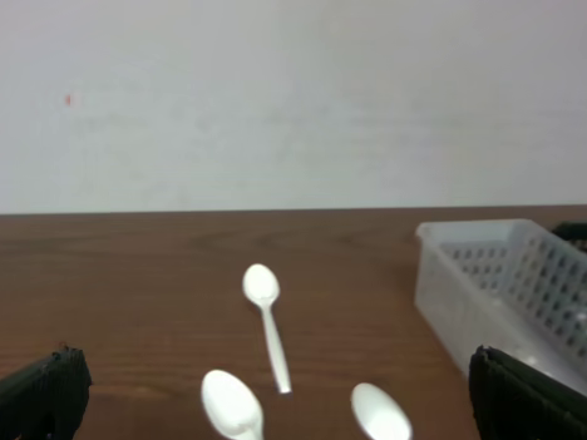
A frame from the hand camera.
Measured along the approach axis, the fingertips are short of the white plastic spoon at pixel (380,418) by 5 in.
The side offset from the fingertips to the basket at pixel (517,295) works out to 10 in to the right.
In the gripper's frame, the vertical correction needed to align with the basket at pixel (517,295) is 7 in down.
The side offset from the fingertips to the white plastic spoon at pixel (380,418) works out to 3 in to the right.
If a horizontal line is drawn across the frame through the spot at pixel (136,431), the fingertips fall above it.
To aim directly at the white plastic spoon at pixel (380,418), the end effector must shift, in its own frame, down.
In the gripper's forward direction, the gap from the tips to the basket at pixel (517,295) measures 11 in.
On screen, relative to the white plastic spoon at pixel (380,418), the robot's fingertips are higher.
